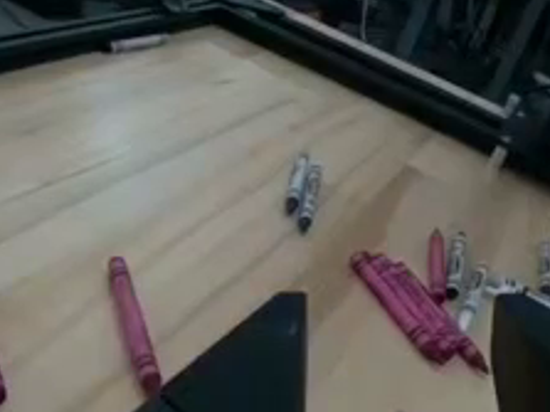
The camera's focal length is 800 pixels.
The depth of the spot at pixel (311, 124) is 65 centimeters.
From the lens, the spot at pixel (11, 193) is about 42 centimeters away.
Between the spot at pixel (1, 25) and the spot at pixel (225, 45), the lens is nearest to the spot at pixel (225, 45).
Along the camera's viewing axis, the spot at pixel (538, 381) is 9 centimeters out.
The distance from the spot at pixel (311, 124) to the spot at pixel (11, 193) is 29 centimeters.
